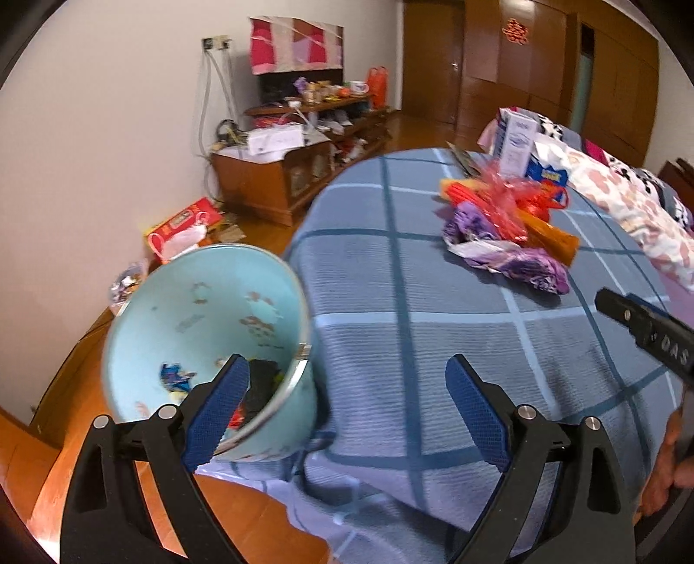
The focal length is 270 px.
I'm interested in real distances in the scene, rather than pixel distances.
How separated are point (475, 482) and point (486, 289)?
0.16 m

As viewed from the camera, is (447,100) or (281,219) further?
(447,100)

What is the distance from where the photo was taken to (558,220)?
30.9cm

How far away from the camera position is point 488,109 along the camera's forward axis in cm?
237.3

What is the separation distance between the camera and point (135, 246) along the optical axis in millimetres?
946

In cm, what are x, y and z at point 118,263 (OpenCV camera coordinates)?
(-103.9, -10.2, 87.9)

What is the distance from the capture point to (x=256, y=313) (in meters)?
0.33

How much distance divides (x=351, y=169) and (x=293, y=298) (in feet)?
0.76

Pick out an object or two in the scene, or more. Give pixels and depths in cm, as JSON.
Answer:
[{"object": "red box", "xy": [182, 226], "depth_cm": 95.4}, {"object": "wooden cabinet", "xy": [278, 174], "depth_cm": 109.2}, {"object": "light blue trash bucket", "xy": [208, 304], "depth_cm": 30.9}, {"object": "round table", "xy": [411, 356], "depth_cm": 16.9}]

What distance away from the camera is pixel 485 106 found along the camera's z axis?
2.36 metres

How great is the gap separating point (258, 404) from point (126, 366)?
16.7cm

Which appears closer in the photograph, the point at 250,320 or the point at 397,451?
the point at 397,451

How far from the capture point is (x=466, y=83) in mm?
2279

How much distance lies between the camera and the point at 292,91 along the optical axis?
127.7cm

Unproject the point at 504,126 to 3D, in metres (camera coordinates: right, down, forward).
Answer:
(0.237, -0.240, 0.300)

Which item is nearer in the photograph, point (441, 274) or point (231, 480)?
point (441, 274)

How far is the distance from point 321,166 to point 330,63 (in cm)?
90.8

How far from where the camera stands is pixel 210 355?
0.34 meters
